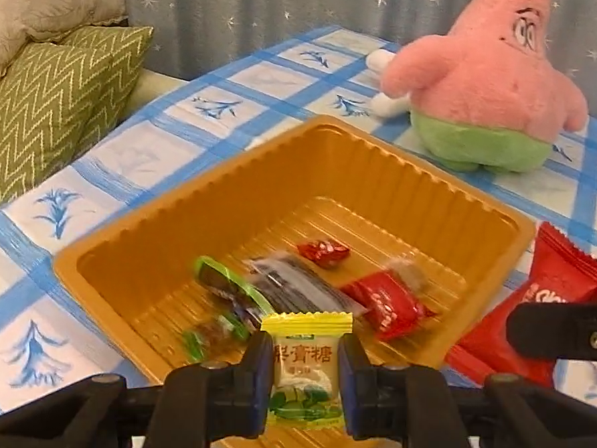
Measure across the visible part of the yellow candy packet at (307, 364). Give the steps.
Physical size ≈ 3.5 cm
Edge pixels: (307, 313), (307, 427)
Size in the image = 427 − 313 = 114 px
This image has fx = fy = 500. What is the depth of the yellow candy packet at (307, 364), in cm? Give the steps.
Depth = focal length × physical size / size in the image = 500 × 3.5 / 114 = 15.4 cm
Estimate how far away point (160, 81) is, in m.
1.011
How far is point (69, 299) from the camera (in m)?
0.335
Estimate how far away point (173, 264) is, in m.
0.346
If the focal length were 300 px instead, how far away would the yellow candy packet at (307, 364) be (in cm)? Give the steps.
Depth = focal length × physical size / size in the image = 300 × 3.5 / 114 = 9.2 cm
